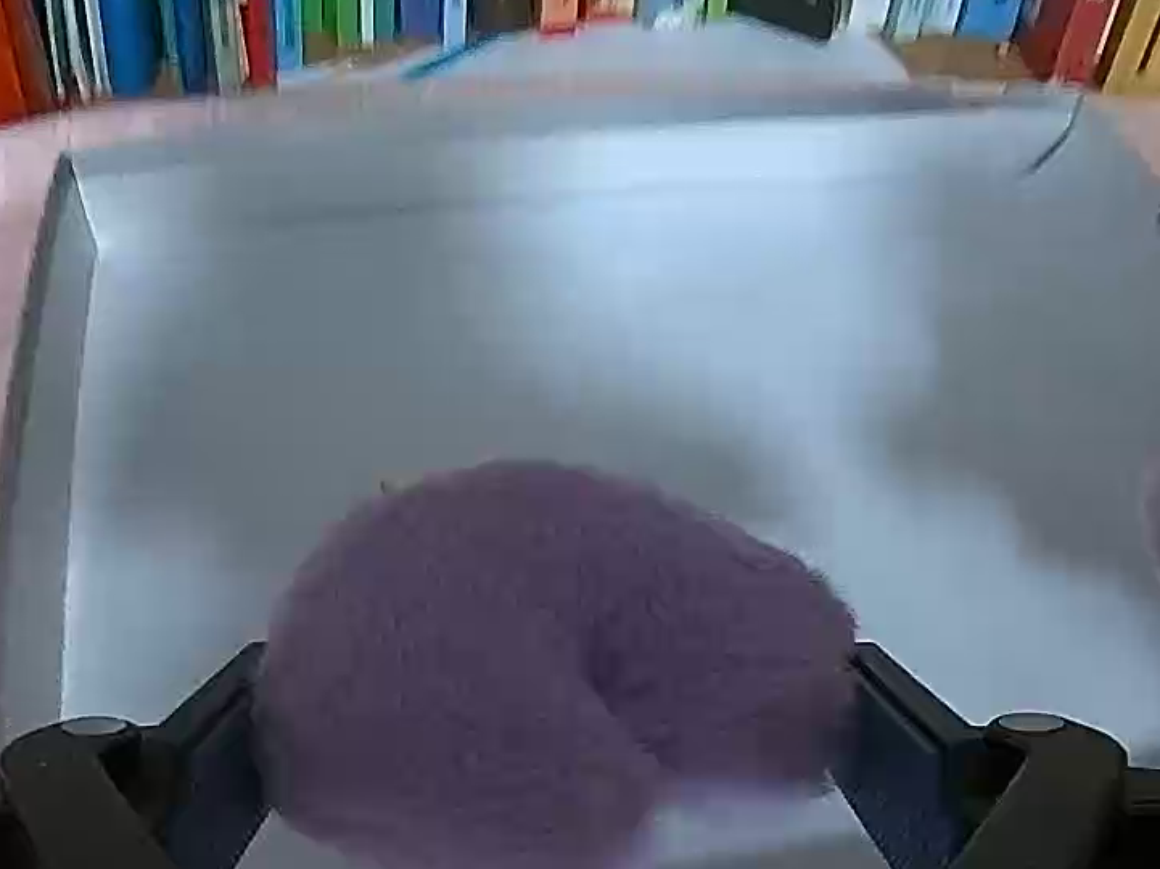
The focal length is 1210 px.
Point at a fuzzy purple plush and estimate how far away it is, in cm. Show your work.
Position in the image: (518, 652)
Edges: (276, 607), (827, 769)
Span in pixels = √((827 - 276)² + (769 - 607)²) = 574 px
Real span ≈ 6.6 cm
Depth = focal length · real span / span in pixels = 1210 · 6.6 / 574 = 13.9 cm
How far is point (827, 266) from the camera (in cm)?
31.6
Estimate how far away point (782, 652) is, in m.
0.132
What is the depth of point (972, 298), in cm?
31.3
